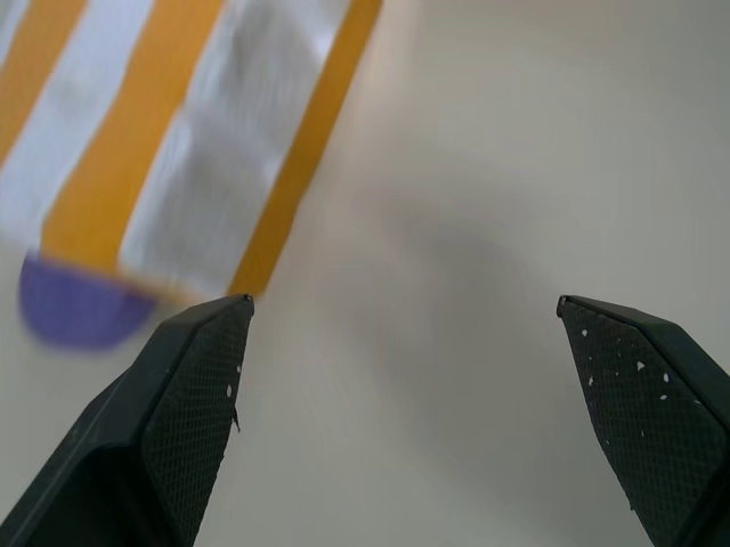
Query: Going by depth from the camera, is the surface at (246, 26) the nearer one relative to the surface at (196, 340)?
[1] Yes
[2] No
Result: [2] No
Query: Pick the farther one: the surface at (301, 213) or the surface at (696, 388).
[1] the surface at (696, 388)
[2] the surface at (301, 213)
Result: [2] the surface at (301, 213)
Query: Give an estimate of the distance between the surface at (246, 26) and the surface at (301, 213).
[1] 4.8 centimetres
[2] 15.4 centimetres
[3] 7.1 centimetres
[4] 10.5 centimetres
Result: [4] 10.5 centimetres
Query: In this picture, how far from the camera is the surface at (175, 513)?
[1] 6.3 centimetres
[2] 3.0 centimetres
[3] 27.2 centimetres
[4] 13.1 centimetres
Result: [1] 6.3 centimetres
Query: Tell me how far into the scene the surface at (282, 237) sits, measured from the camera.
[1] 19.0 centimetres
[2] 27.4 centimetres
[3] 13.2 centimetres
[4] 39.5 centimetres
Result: [2] 27.4 centimetres
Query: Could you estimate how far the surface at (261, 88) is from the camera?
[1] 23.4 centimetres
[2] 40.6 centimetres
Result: [1] 23.4 centimetres
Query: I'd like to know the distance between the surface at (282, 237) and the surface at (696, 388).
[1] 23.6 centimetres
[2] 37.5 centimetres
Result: [1] 23.6 centimetres
